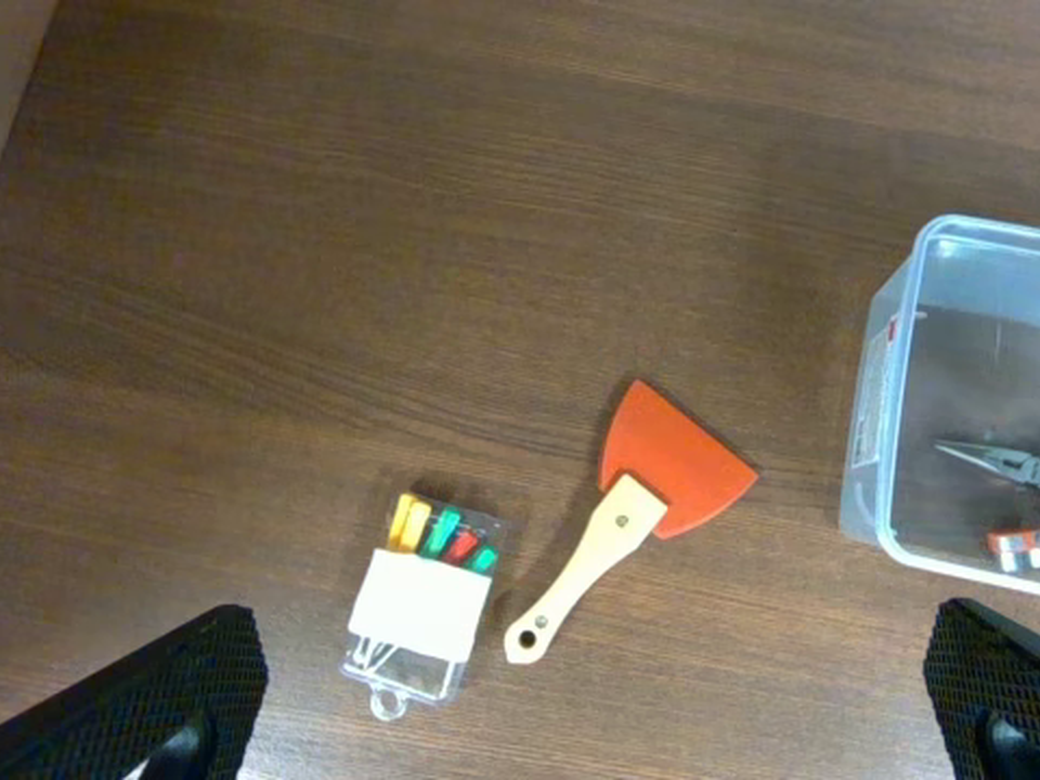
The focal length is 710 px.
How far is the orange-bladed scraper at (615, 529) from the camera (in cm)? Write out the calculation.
True size ≈ 18.0 cm
Opposite edges: (510, 662), (698, 426)
Size in pixels = sqrt((698 - 510)^2 + (662 - 426)^2) = 302 px
Depth = focal length * true size / size in pixels = 710 * 18.0 / 302 = 42.3 cm
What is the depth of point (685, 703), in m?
0.418
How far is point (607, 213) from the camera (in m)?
0.479
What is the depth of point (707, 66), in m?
0.501
